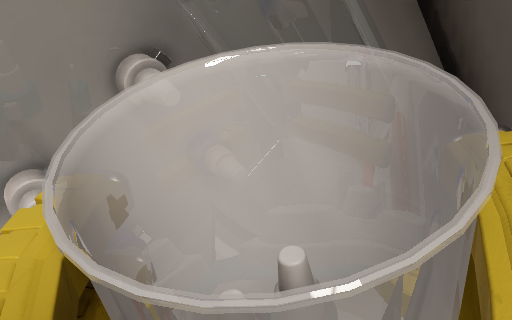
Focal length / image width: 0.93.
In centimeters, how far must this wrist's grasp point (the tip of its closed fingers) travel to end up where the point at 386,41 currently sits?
29.1

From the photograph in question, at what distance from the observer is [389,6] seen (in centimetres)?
38.2

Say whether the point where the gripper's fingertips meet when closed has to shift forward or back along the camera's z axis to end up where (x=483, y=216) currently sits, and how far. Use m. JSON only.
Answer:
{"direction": "back", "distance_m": 0.048}

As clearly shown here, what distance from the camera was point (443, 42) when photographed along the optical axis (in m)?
0.455

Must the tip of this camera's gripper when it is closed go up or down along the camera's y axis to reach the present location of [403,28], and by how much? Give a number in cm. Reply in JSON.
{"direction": "up", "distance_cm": 12.7}

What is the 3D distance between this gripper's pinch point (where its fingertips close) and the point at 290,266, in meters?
0.029

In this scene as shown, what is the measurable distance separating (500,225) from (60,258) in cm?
9.3

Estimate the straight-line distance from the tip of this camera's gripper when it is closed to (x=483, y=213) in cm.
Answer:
6.1

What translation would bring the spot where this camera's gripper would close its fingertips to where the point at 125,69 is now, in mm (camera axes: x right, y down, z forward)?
(-81, -67, 118)

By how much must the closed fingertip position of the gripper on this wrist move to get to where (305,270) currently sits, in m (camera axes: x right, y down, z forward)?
(0.009, 0.022, 0.024)

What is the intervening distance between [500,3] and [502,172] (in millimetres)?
312

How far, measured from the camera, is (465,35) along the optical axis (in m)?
0.425

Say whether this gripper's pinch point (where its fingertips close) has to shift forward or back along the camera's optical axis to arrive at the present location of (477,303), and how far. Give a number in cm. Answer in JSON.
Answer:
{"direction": "back", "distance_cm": 3.0}

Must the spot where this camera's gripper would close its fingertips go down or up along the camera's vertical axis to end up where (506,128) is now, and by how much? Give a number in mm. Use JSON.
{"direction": "up", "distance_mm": 26}

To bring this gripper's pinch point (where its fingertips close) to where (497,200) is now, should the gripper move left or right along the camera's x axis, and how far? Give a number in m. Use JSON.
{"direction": "right", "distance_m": 0.043}

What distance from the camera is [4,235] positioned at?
4.49 inches

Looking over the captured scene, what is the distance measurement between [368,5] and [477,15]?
3.88 inches

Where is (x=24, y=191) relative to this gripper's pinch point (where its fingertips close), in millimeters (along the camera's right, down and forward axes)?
(-131, -1, 107)

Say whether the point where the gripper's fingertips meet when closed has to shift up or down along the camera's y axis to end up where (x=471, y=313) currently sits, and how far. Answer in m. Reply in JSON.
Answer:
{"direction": "down", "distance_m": 0.019}

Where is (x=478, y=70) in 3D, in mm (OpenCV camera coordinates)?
(210, -85, 452)
